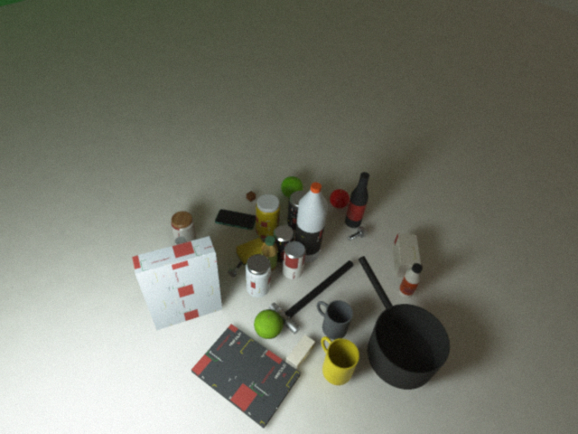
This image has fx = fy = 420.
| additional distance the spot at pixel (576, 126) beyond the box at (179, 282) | 94 centimeters. |
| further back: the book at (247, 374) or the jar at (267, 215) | The jar. |
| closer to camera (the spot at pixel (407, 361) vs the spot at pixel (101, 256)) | The spot at pixel (407, 361). |
